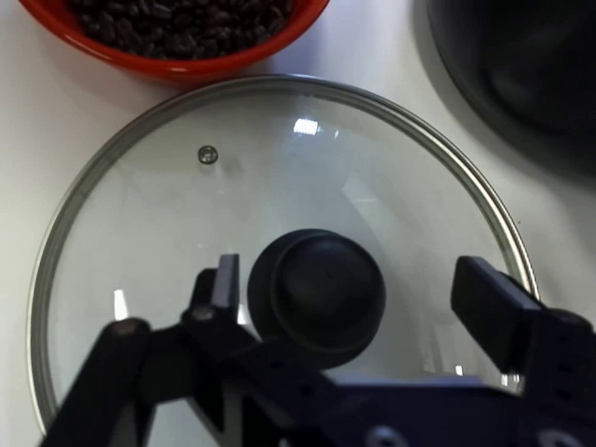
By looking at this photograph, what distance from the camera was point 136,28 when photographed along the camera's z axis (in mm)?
230

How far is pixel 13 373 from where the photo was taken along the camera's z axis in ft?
0.639

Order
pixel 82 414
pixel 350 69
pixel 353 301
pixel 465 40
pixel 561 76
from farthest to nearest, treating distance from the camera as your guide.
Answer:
pixel 350 69
pixel 465 40
pixel 561 76
pixel 353 301
pixel 82 414

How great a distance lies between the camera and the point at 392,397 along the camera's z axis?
96 mm

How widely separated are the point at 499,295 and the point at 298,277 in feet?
0.233

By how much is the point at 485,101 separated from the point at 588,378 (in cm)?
20.1

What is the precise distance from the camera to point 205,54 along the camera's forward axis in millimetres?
227

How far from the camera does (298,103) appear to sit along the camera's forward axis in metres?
0.261

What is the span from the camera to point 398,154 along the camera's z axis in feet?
0.870

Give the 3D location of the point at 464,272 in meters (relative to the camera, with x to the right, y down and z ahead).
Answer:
(0.057, 0.017, 0.162)

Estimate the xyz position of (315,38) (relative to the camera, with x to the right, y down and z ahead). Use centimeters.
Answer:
(1.0, -11.1, 27.6)

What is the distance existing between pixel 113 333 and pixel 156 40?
174 millimetres

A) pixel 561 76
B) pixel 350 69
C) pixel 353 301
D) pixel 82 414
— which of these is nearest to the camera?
pixel 82 414

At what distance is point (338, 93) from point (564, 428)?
215 mm

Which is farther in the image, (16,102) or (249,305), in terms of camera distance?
(16,102)

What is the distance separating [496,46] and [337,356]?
0.567 ft

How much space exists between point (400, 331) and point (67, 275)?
0.548 ft

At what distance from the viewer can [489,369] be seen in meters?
0.242

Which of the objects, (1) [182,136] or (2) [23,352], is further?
(1) [182,136]

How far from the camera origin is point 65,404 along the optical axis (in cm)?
8.6

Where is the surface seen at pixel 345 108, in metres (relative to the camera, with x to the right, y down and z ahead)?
(0.027, -0.066, 0.266)

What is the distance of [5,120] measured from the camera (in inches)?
8.82

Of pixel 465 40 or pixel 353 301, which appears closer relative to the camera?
pixel 353 301
